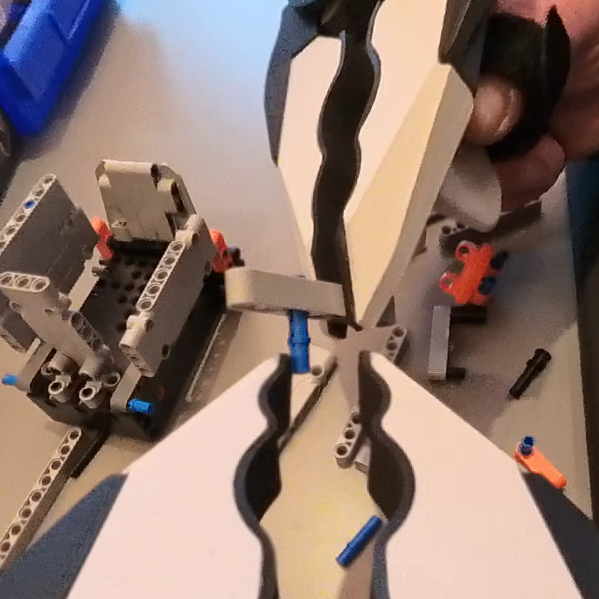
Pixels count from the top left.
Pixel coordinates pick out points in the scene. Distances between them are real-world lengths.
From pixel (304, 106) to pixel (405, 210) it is six centimetres.
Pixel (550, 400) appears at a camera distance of twenty-four centimetres.
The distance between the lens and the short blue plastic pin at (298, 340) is fourteen centimetres.
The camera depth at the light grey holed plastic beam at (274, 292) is thirteen centimetres.
